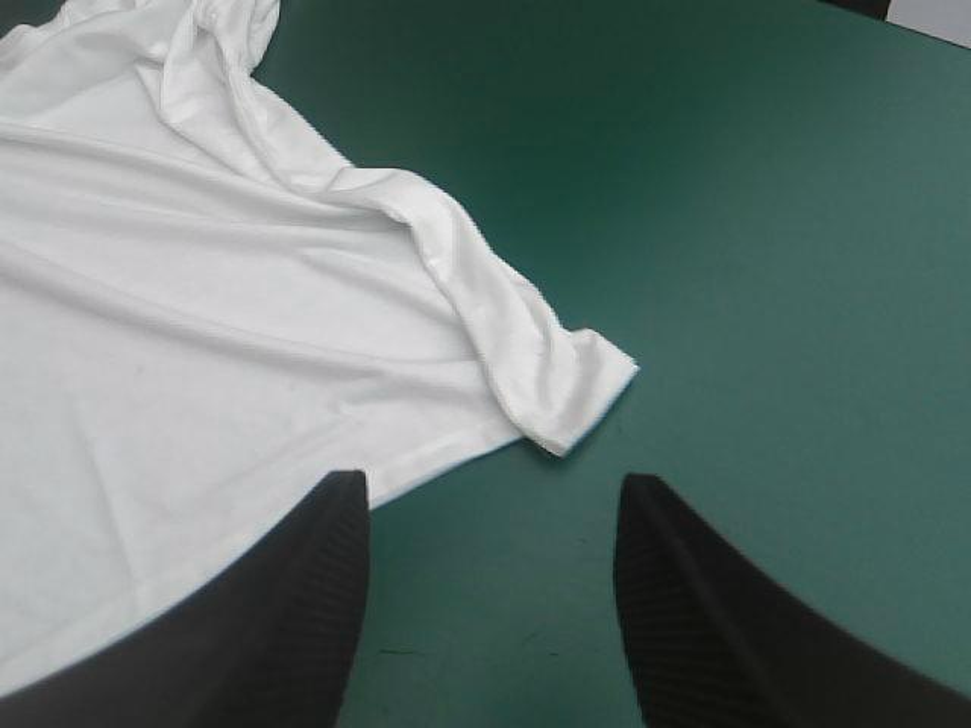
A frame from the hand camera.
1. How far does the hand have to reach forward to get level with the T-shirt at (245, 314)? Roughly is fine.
13 in
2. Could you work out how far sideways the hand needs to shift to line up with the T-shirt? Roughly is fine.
6 in left
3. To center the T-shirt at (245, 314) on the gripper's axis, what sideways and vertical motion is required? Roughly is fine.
6 in left / 3 in down
